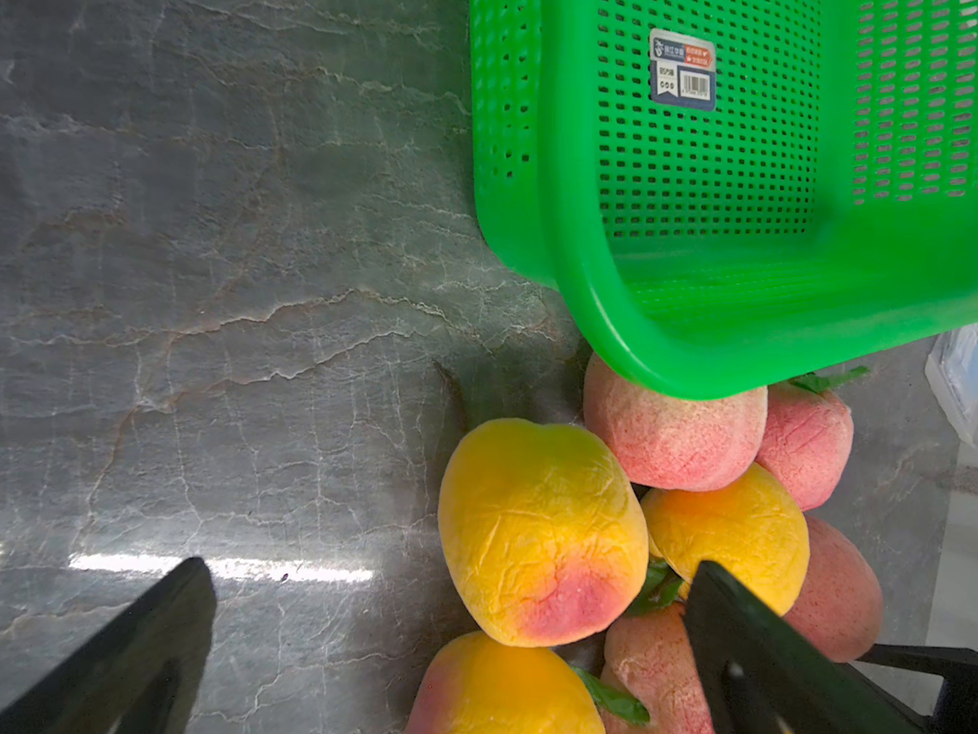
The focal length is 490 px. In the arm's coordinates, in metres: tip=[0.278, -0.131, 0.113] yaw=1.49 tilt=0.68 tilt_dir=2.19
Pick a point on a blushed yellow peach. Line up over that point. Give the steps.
Blushed yellow peach: pixel (541, 528)
Where the gripper would land: (297, 441)
Error right in the picture ≈ 0.062 m
Error up in the picture ≈ -0.020 m
Picture right, in the arm's axes = (cos(yaw), sin(yaw)) = (cos(1.49), sin(1.49)) = (0.081, 0.997)
Picture up, in the arm's axes = (-sin(yaw), cos(yaw)) = (-0.997, 0.081)
Move = error right × picture right + error up × picture up = 0.062 × (0.081, 0.997) + (-0.020) × (-0.997, 0.081) = (0.025, 0.060) m
New position = tip + move = (0.278, -0.131) + (0.025, 0.060) = (0.303, -0.071) m
Distance to move = √(0.025² + 0.060²) = 0.065 m
Lined up before the move (within 0.02 m)? 0.065 ≥ 0.02, so no
